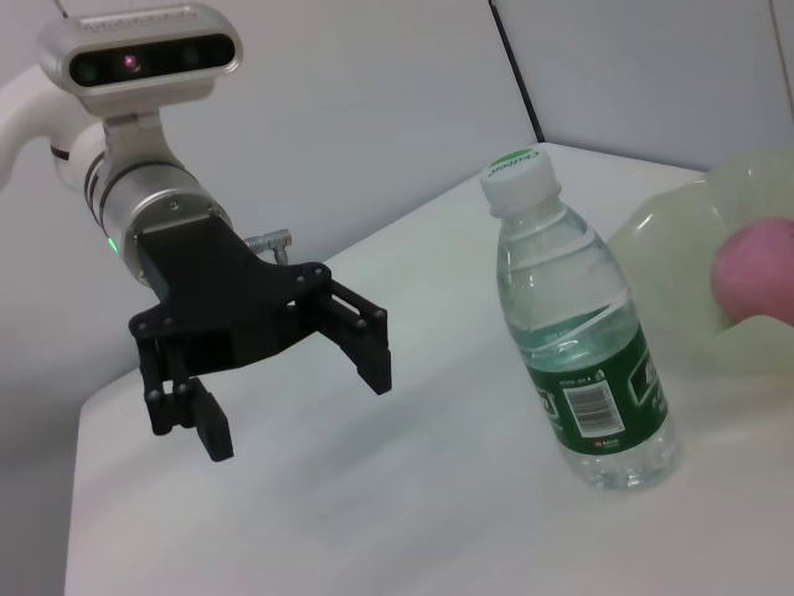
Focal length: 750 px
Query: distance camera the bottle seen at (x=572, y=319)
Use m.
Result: 0.340m.
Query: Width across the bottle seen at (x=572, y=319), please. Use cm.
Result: 5.6cm.
